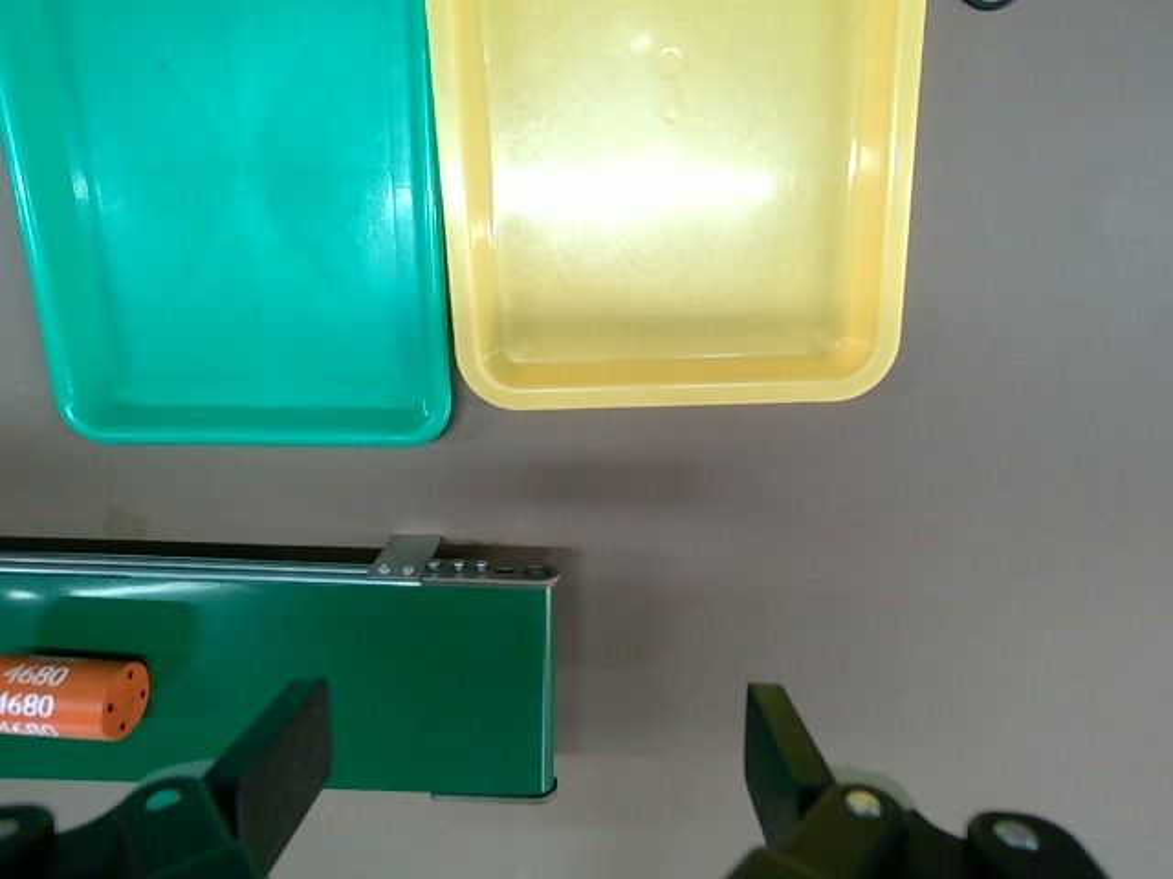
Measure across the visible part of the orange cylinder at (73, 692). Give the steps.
Actual size ≈ 4.4 cm
Opposite edges: (71, 737), (76, 660)
Size in pixels = √((76 - 71)² + (737 - 660)²) = 77 px
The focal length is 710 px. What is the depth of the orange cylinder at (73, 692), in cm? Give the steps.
Distance from the camera = focal length · actual size / size in pixels = 710 · 4.4 / 77 = 40.6 cm
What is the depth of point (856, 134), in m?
0.412
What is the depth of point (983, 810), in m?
0.534
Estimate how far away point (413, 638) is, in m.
0.433
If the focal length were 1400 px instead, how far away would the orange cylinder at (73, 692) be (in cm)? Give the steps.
Distance from the camera = focal length · actual size / size in pixels = 1400 · 4.4 / 77 = 80.0 cm
